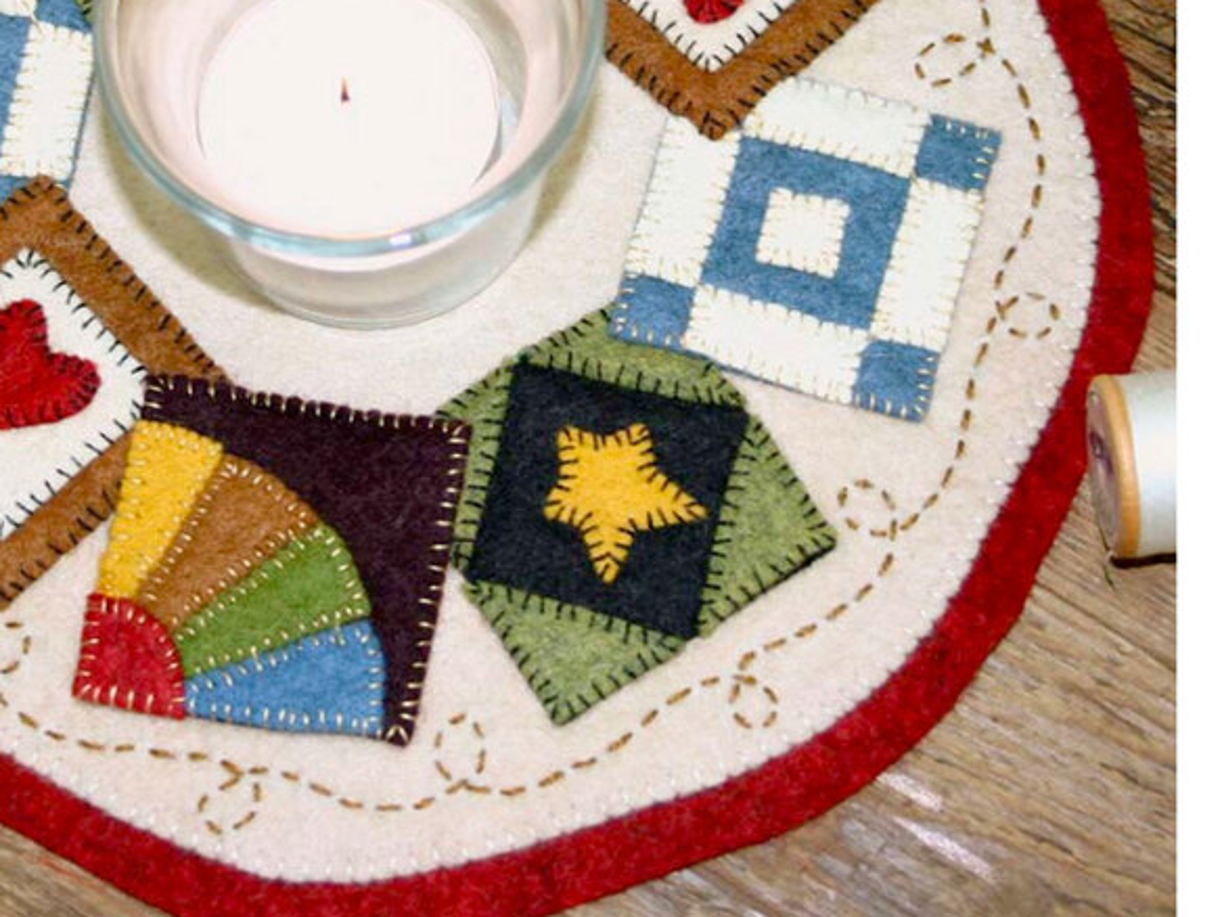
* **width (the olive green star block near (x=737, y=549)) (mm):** 48
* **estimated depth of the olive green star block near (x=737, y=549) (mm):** 374
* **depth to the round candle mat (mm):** 384
